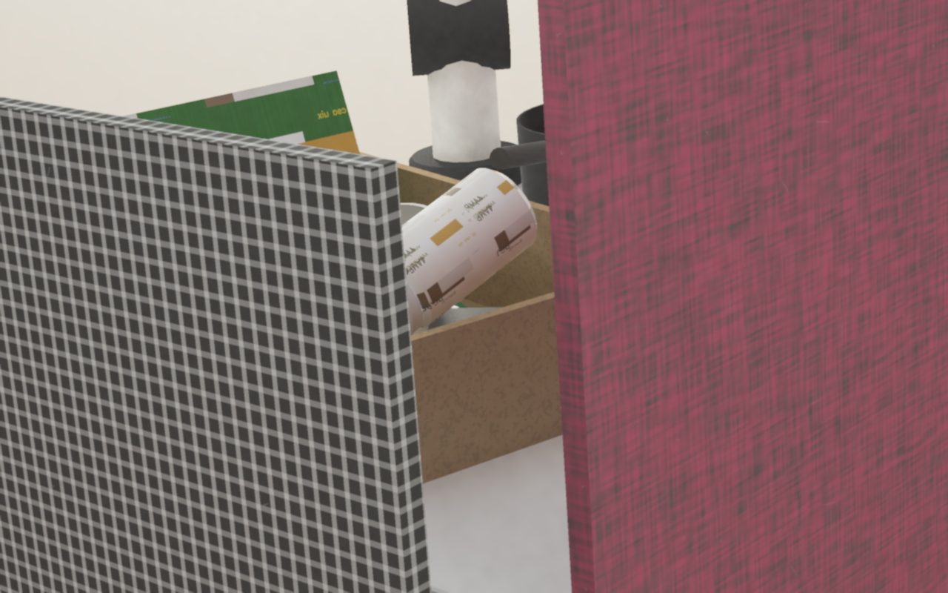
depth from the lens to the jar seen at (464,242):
5.8 ft
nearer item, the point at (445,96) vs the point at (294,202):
the point at (294,202)
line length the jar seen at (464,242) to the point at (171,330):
1.6 ft
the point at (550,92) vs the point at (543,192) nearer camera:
the point at (550,92)
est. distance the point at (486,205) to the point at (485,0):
2.3 ft
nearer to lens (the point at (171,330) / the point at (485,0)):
the point at (171,330)
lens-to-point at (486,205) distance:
5.8 ft
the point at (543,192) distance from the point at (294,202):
3.6 ft
